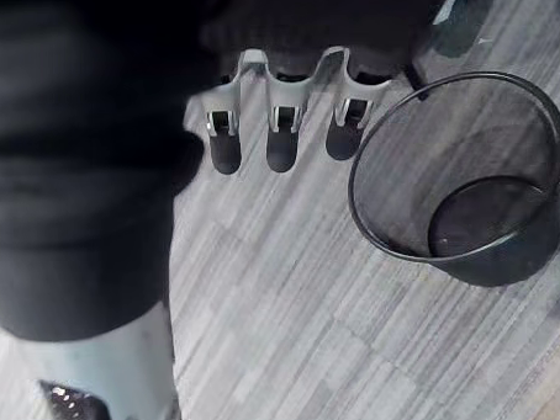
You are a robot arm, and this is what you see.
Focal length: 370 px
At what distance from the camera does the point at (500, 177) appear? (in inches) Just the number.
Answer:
25.3
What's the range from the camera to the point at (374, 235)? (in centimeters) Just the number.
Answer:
50.3
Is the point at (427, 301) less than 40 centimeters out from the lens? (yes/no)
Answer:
no
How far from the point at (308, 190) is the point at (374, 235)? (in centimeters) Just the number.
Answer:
43.2
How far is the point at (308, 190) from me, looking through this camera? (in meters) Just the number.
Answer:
0.924
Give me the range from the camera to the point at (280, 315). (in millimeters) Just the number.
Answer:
840
